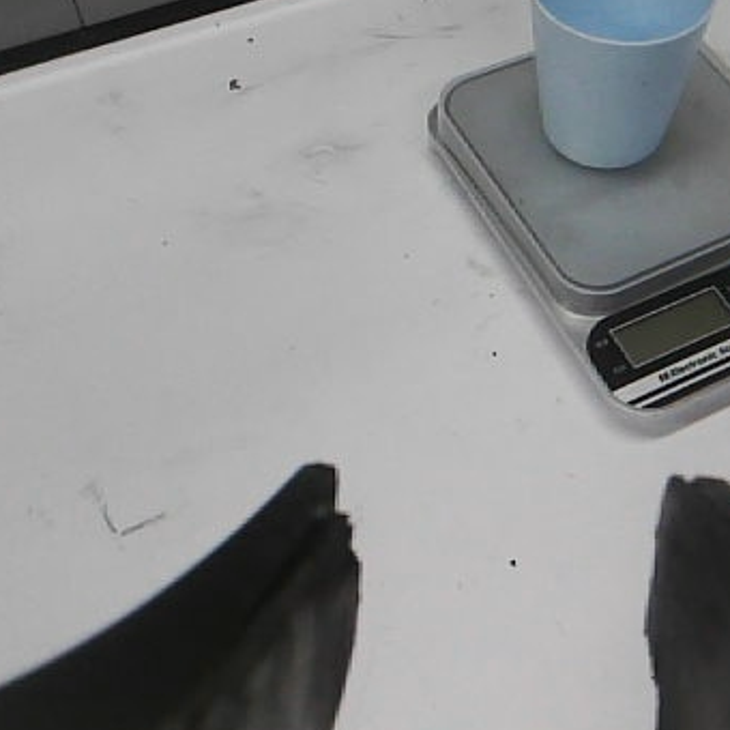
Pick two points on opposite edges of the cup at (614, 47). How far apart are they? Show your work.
Actual size ≈ 6.6 cm
Edge pixels: (535, 47), (698, 47)
Size in the image = 698 - 535 = 163 px
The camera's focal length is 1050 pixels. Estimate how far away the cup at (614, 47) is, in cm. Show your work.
Distance from the camera = focal length * actual size / size in the image = 1050 * 6.6 / 163 = 42.5 cm
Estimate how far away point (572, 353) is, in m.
0.450
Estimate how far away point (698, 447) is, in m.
0.437
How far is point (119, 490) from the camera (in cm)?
41.6
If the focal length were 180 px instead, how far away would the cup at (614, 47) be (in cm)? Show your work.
Distance from the camera = focal length * actual size / size in the image = 180 * 6.6 / 163 = 7.3 cm
